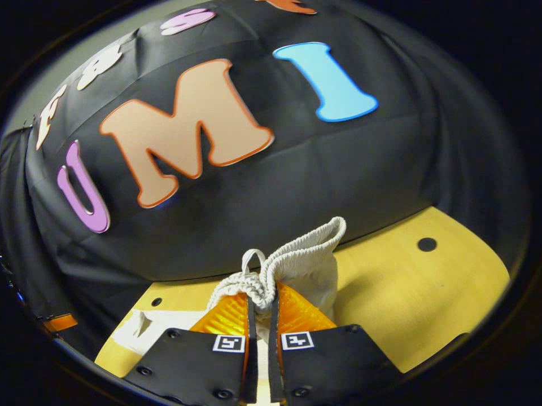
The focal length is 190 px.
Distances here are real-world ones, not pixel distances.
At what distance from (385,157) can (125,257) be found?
0.794m

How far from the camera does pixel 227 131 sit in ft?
1.020

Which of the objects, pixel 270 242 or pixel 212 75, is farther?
pixel 270 242

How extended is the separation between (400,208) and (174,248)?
62.2 cm

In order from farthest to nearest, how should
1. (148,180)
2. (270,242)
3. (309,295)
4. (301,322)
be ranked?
(270,242) > (148,180) > (309,295) > (301,322)

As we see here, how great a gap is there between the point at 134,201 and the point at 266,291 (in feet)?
1.323

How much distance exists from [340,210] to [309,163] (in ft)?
0.474

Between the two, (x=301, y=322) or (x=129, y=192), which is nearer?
(x=301, y=322)

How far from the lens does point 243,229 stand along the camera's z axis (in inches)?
15.98

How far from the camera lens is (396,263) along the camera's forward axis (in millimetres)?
305

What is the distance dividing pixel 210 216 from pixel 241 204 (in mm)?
79

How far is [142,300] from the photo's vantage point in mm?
435

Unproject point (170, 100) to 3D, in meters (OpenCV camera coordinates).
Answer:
(-0.200, -0.240, 0.270)

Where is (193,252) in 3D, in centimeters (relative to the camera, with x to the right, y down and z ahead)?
(-20.4, 14.9, 42.9)

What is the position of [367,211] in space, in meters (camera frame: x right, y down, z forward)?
(0.240, 0.021, 0.403)

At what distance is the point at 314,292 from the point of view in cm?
16.7

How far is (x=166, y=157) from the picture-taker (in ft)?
1.034

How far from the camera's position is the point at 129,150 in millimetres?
293

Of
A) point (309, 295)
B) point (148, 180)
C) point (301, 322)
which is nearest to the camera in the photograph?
point (301, 322)

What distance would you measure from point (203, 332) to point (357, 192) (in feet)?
1.319

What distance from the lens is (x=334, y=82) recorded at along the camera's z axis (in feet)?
0.908

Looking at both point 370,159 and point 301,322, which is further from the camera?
point 370,159

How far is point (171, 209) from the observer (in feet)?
1.202
